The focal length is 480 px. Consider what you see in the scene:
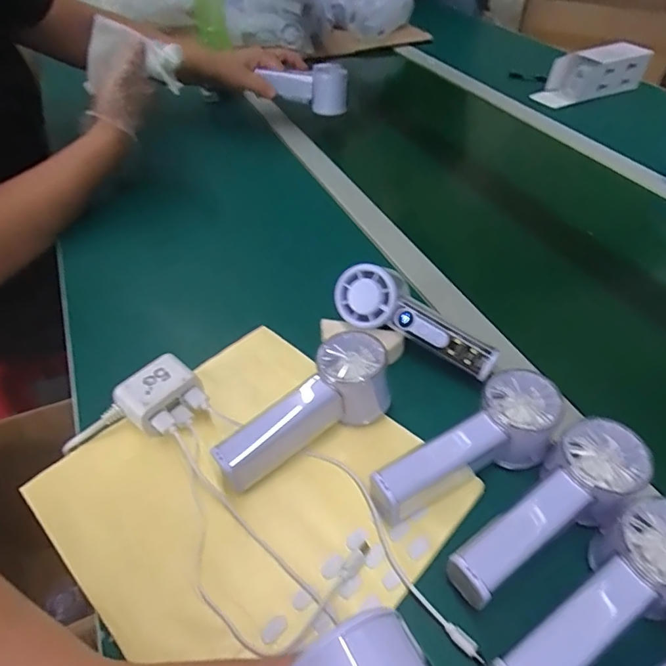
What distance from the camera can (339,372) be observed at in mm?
368

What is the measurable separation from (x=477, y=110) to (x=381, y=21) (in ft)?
2.504

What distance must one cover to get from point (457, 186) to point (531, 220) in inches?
10.68

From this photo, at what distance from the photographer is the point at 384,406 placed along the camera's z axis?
0.396 meters

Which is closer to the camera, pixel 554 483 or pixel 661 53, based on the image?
pixel 554 483

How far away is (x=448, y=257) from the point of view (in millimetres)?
1740

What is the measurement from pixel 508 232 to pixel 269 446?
59.99 inches

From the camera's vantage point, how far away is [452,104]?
5.658 feet

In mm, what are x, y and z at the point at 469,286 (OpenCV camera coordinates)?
(496, -168, 1734)

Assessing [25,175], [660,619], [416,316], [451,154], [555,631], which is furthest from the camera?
[451,154]

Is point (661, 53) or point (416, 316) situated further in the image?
point (661, 53)

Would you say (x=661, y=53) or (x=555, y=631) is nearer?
(x=555, y=631)

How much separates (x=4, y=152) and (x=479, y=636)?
91.6 centimetres

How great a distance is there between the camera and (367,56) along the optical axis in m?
1.066

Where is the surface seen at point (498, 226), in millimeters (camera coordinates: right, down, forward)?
(578, -369, 1668)

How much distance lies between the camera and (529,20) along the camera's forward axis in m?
1.626

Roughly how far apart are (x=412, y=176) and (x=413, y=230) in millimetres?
185

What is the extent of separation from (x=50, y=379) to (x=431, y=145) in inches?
61.24

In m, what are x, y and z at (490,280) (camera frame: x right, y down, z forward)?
(0.561, -0.189, 1.708)

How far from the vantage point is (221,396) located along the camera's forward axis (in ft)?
1.440

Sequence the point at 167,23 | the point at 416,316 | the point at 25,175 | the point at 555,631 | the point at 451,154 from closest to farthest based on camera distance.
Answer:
the point at 555,631 < the point at 416,316 < the point at 25,175 < the point at 167,23 < the point at 451,154

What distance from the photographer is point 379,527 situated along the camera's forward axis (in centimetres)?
33.9

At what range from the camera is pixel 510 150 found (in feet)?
6.525
